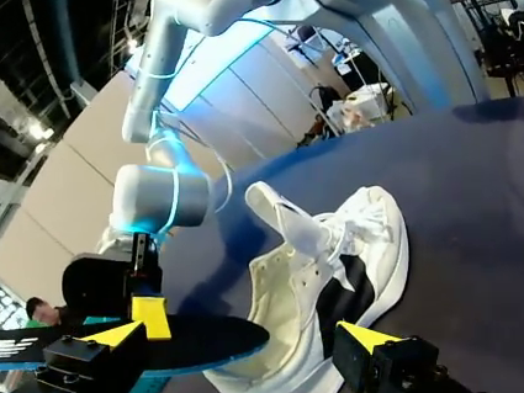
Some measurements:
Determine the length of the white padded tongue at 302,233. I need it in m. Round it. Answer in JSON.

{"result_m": 0.08}

